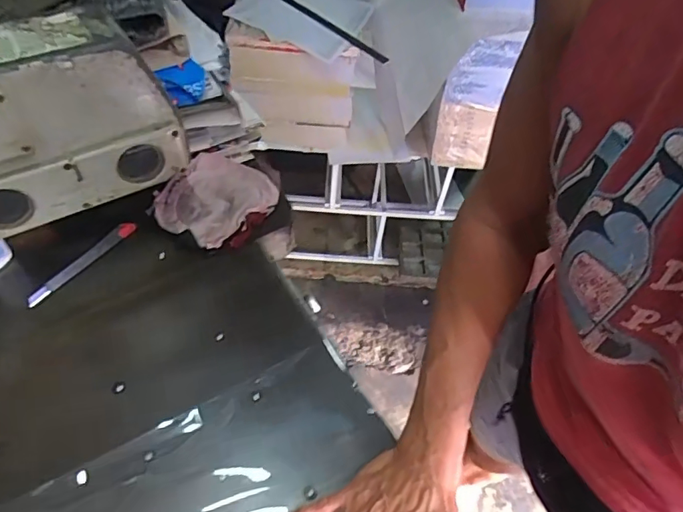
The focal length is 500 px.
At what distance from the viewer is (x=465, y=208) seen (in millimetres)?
447

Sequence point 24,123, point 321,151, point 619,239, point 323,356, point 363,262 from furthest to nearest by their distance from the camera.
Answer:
point 363,262
point 321,151
point 323,356
point 24,123
point 619,239

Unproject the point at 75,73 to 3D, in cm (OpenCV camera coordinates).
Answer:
(-24.3, -16.6, 45.4)

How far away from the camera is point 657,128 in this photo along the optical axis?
227 millimetres

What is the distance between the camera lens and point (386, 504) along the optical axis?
0.45m

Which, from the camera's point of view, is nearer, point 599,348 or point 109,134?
point 599,348

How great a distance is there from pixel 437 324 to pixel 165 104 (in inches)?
14.10

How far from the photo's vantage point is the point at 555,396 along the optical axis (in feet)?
1.31

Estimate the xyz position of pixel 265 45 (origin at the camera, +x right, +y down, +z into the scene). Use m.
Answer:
(-0.169, -0.472, 1.115)

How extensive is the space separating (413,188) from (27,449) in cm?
179.6

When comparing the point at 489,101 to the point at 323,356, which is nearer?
the point at 323,356

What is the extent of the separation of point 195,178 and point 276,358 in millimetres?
311

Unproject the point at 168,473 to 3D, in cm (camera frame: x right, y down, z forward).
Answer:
(-16.3, 20.5, 46.9)

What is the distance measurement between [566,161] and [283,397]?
1.248 feet

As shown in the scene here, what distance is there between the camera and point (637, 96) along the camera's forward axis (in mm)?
231

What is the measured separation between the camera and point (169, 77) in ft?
2.04

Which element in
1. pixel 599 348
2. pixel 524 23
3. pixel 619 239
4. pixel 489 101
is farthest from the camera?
pixel 489 101

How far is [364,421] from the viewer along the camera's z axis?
1.751 ft

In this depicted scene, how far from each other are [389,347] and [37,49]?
1340 mm

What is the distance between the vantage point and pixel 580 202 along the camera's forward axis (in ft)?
0.91

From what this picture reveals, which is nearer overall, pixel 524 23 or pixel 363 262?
pixel 524 23

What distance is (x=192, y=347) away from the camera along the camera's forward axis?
22.53 inches

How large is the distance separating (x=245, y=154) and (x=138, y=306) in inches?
11.93
